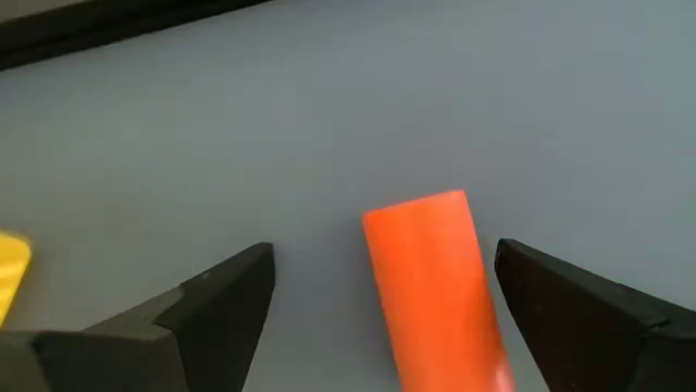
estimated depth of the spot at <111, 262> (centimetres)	10.4
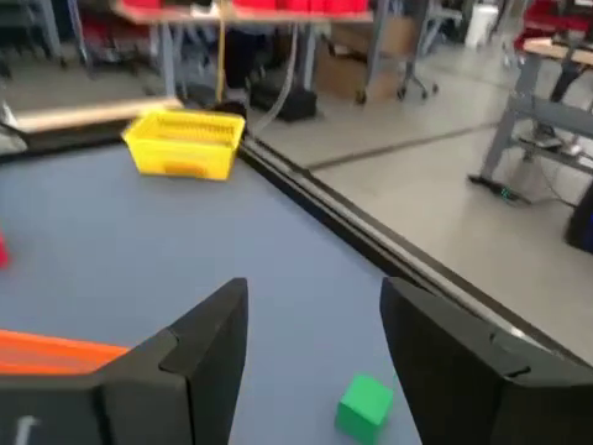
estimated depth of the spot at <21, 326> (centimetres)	31.1
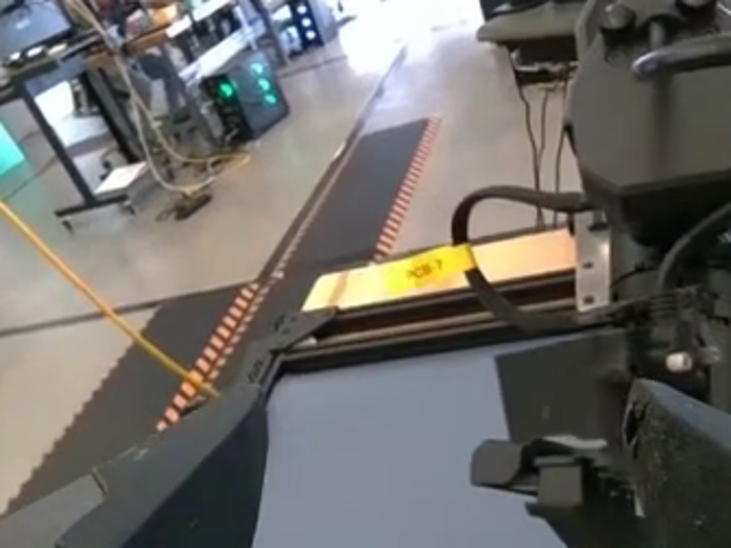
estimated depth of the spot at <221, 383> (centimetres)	230.1
